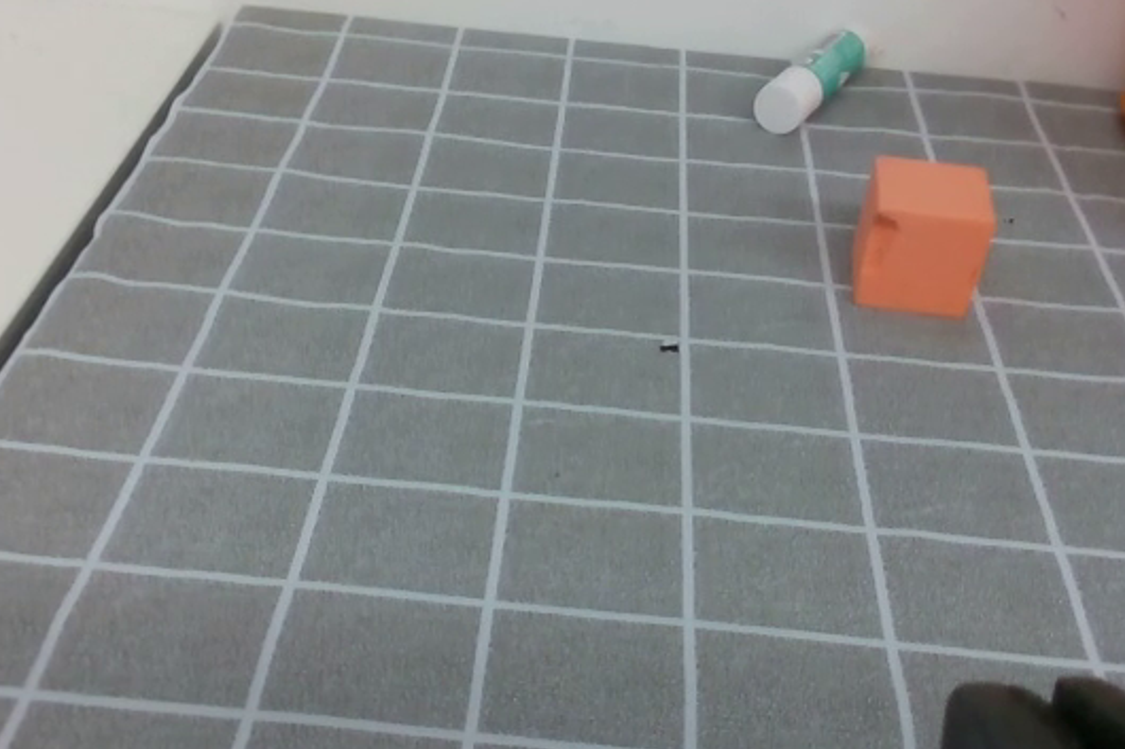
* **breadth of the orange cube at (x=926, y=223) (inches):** 1.6
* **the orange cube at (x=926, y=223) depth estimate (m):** 0.412
